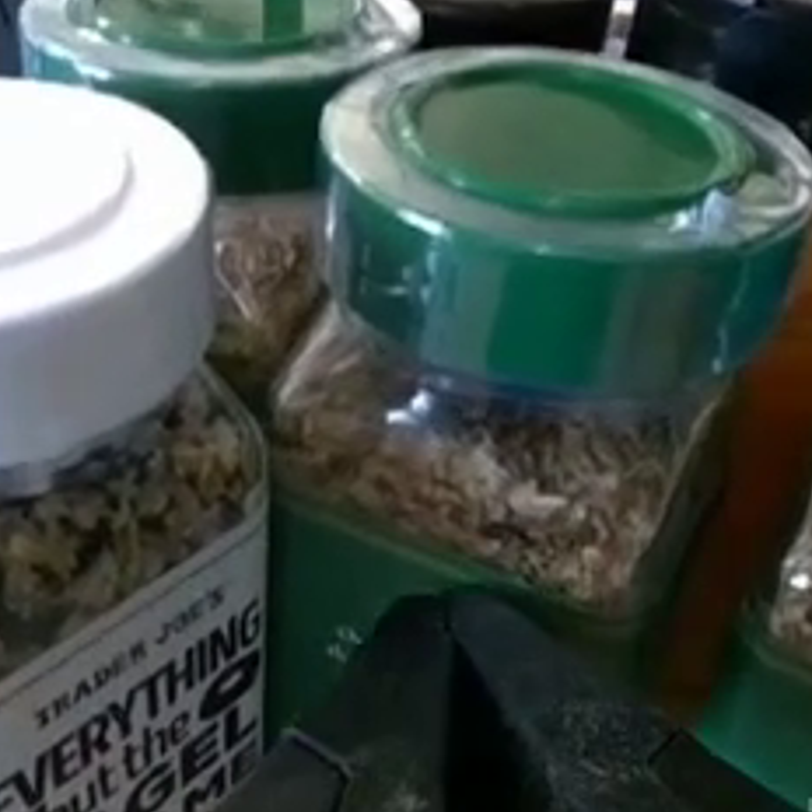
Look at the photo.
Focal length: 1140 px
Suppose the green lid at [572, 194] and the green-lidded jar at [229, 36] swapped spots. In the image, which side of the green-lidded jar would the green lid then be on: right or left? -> Left
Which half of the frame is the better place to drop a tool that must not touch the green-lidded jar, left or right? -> Right
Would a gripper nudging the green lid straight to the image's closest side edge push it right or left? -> Right
